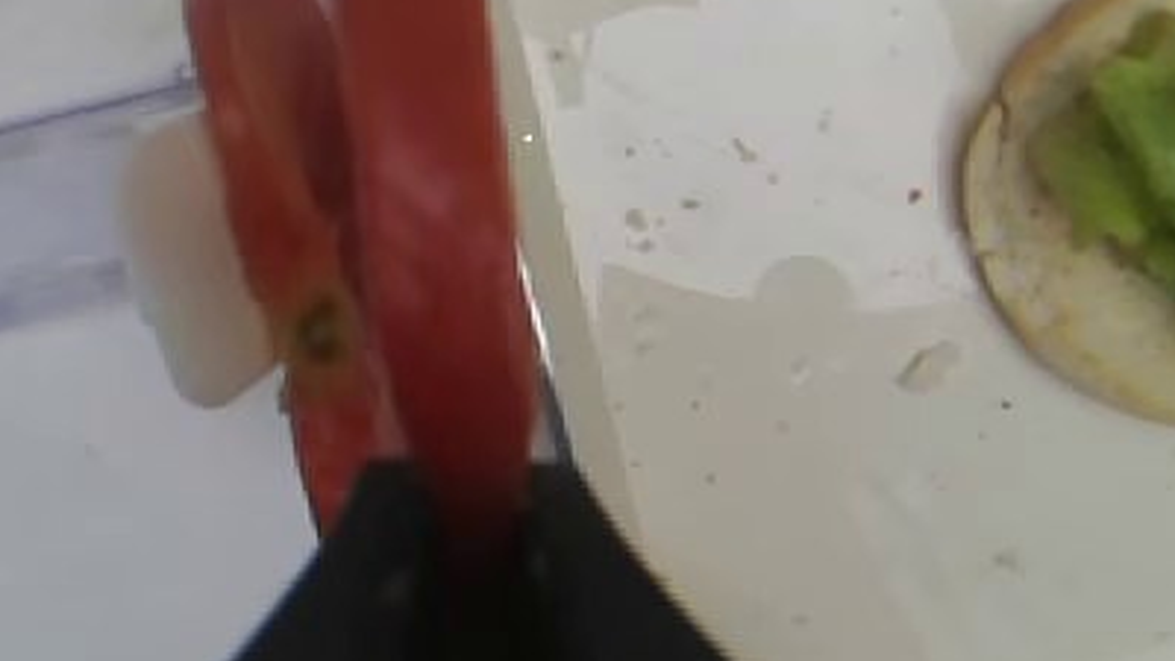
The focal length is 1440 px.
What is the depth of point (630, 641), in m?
0.087
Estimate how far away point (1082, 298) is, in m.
0.241
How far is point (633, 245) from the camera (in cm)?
24.8
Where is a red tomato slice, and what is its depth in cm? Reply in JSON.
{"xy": [445, 301], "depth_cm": 10.6}
